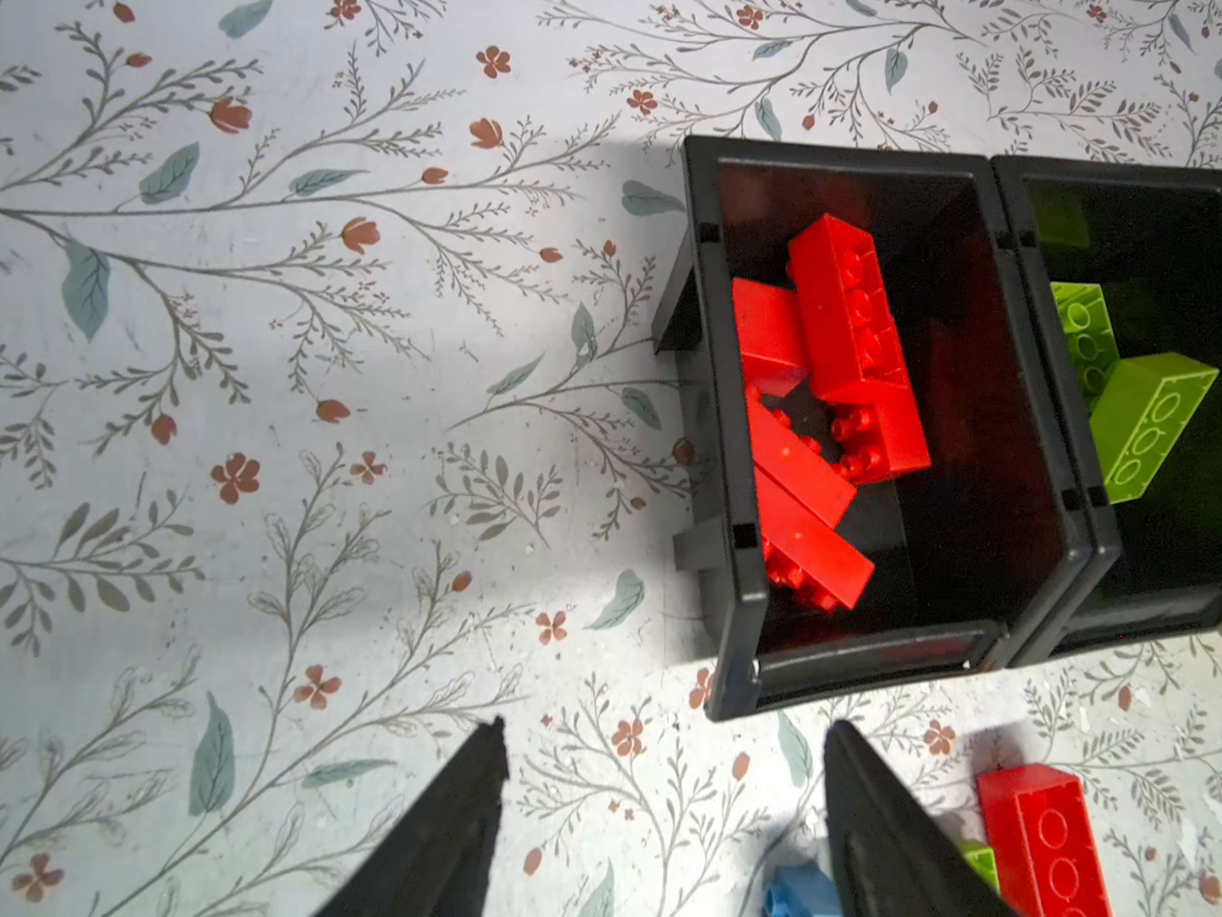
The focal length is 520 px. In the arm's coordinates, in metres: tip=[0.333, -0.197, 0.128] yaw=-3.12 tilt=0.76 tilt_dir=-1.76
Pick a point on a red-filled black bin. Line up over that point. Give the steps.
Red-filled black bin: at (840, 158)
Going straight down, the gripper lands at: (605, 676)
Offset right in the picture ≈ 0.071 m
Offset up in the picture ≈ 0.166 m
Picture right, in the arm's axes = (cos(yaw), sin(yaw)) = (cos(-3.12), sin(-3.12)) = (-1.000, -0.022)
Picture up, in the arm's axes = (-sin(yaw), cos(yaw)) = (0.022, -1.000)
Move = offset right × picture right + offset up × picture up = 0.071 × (-1.000, -0.022) + 0.166 × (0.022, -1.000) = (-0.067, -0.168) m
New position = tip + move = (0.333, -0.197) + (-0.067, -0.168) = (0.266, -0.365) m
Length of the move = √((-0.067)² + (-0.168)²) = 0.181 m
Lined up before the move (within 0.02 m)? 0.181 ≥ 0.02, so no
